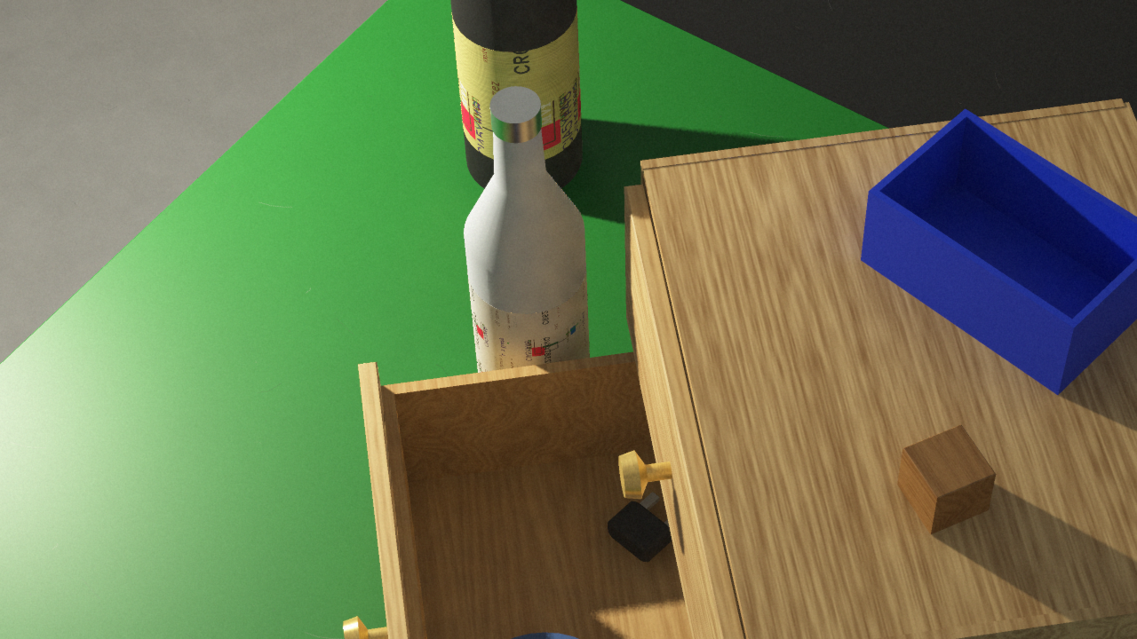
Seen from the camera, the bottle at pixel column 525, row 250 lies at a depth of 1.39 meters.
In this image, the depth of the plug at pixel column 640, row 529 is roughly 1.47 meters.
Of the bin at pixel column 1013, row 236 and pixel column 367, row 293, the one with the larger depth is pixel column 367, row 293.
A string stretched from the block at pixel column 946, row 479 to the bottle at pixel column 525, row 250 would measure 0.35 meters.
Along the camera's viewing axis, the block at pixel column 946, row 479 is 1.14 meters out.
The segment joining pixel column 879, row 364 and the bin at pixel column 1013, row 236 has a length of 0.12 meters.
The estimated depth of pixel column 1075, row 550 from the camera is 1.16 meters.
